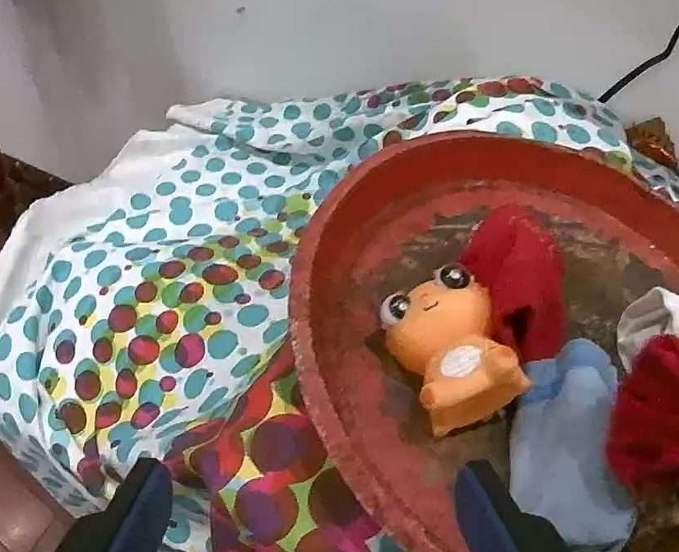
### Tell me the distance between the camera and the surface at [141, 368]. Report lengths in centimeters.
34.9

### Tell me the distance between the camera and the surface at [133, 445]. Report lengths in centimeters.
27.8

### Tell me the distance between the camera and the surface at [102, 390]. Report lengths in centimeters.
35.0

### Tell me the distance between the camera and the surface at [413, 157]. Report lengths in centimeters.
32.1

